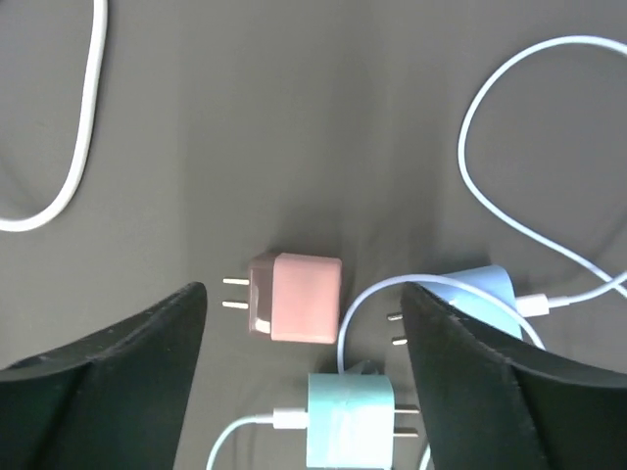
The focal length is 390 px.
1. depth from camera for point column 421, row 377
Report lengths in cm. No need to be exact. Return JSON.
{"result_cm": 12}
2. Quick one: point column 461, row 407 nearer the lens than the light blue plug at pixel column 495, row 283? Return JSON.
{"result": true}
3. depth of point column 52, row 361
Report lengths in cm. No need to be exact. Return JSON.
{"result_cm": 7}
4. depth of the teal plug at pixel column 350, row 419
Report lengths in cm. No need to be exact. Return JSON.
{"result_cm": 18}
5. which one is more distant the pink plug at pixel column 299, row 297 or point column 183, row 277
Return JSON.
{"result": "point column 183, row 277"}
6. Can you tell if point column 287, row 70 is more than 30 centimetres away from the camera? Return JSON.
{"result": false}
